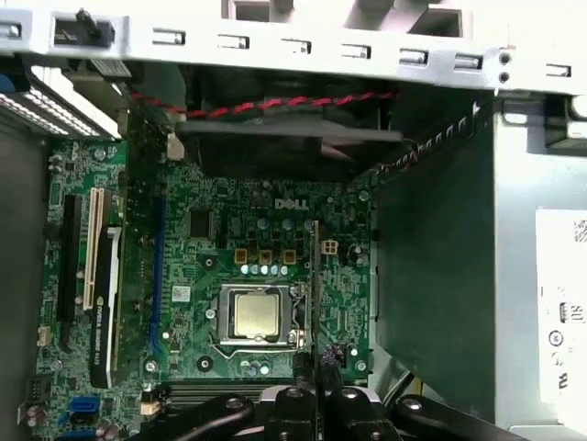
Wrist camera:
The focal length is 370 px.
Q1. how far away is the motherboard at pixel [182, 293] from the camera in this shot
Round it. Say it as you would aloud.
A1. twenty-seven centimetres

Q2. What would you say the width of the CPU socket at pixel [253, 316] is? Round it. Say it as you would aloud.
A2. six centimetres

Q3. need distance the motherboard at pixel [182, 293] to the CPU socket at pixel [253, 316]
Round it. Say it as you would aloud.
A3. six centimetres

